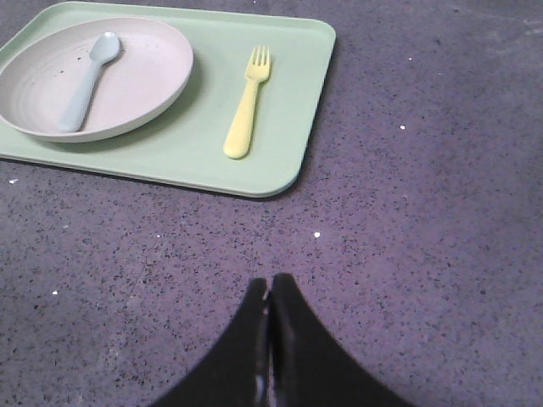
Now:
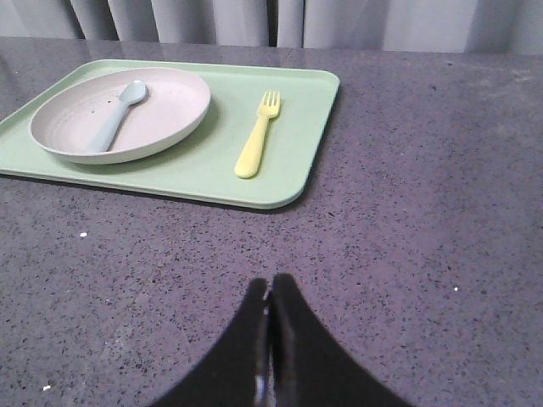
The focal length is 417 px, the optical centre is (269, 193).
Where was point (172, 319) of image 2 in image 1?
[166, 325]
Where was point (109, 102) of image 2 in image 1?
[79, 59]
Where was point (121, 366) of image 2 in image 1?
[118, 378]
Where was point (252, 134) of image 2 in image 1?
[241, 103]
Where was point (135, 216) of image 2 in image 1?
[119, 204]
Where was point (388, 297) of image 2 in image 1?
[386, 298]
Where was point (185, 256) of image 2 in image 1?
[175, 252]
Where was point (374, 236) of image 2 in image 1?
[373, 228]
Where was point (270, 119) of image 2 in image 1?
[260, 84]
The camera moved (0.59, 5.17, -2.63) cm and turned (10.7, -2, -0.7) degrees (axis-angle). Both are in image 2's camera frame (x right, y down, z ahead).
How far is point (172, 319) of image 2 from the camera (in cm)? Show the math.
In image 1: (166, 325)
Lens distortion: small
Corrected for the turn = (166, 325) rotated by (-10.7, 2, 0.7) degrees = (171, 414)
Shift in y = 414 - 319 = 95 px
Pixels from centre = 414 - 193 = 221 px
Depth = (focal length * move down - pixels from centre * move ahead) / shift = (417 * 5.17 - 221 * (-2.63)) / 95 = (2155.89 - (-581.23)) / 95 = 2737.12 / 95 = 28.8 cm
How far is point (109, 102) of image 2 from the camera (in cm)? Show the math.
In image 1: (79, 59)
Lens distortion: small
Corrected for the turn = (79, 59) rotated by (-10.7, 2, 0.7) degrees = (105, 140)
Shift in y = 140 - 102 = 38 px
Pixels from centre = 140 - 193 = -53 px
Depth = (focal length * move down - pixels from centre * move ahead) / shift = (417 * 5.17 - (-53) * (-2.63)) / 38 = (2155.89 - 139.39) / 38 = 2016.5 / 38 = 53.1 cm
